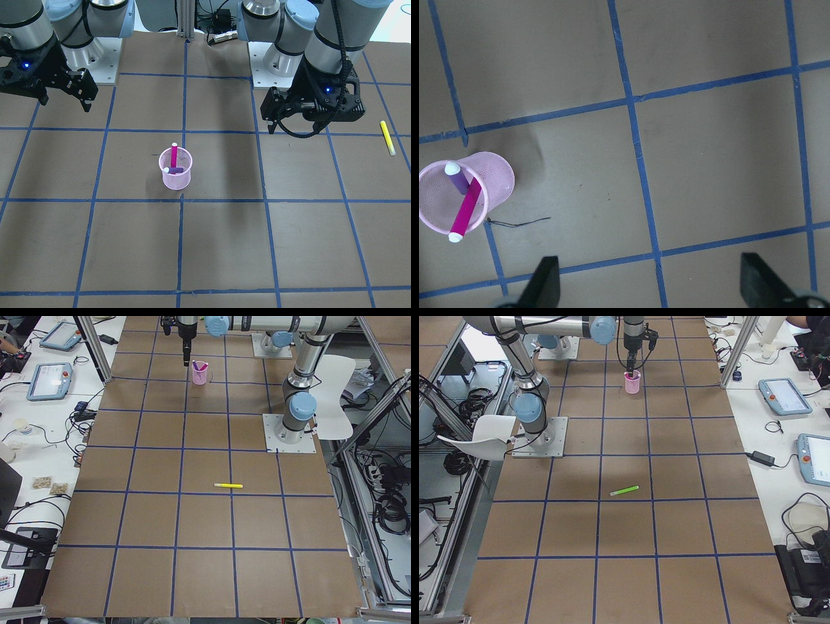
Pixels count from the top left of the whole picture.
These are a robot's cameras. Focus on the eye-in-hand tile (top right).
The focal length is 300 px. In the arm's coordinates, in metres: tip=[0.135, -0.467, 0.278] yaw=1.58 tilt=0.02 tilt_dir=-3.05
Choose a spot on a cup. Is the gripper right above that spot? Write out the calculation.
Cup: at (499, 183)
Going straight down, the gripper lands at: (634, 176)
Error right in the image ≈ -0.181 m
Error up in the image ≈ 0.001 m
Image right, in the arm's axes = (cos(yaw), sin(yaw)) = (cos(1.58), sin(1.58)) = (-0.009, 1.000)
Image up, in the arm's axes = (-sin(yaw), cos(yaw)) = (-1.000, -0.009)
Move = error right · image right + error up · image up = -0.181 · (-0.009, 1.000) + 0.001 · (-1.000, -0.009) = (0.001, -0.181) m
Goal = tip + move = (0.135, -0.467) + (0.001, -0.181) = (0.136, -0.648) m
Length of the move = √(0.001² + (-0.181)²) = 0.181 m
Lined up (within 0.02 m)? 0.181 ≥ 0.02, so no
